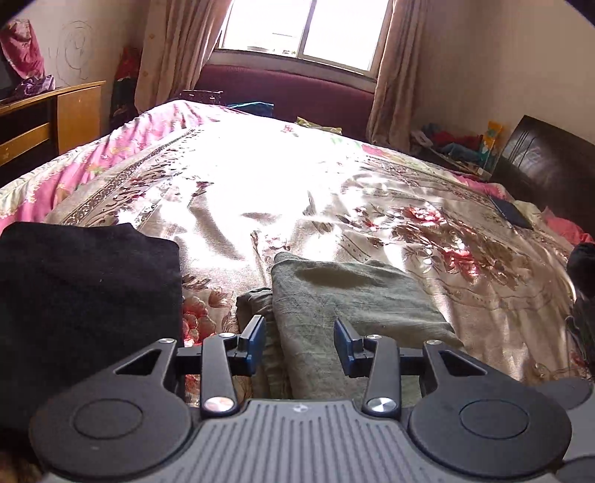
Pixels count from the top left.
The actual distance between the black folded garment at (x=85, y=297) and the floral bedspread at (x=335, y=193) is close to 48.6cm.
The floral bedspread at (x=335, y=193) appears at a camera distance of 55.7cm.
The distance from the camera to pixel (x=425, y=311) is 26.5cm.
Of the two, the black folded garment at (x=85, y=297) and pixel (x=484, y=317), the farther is pixel (x=484, y=317).
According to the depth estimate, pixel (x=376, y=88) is 180.2cm from the camera.
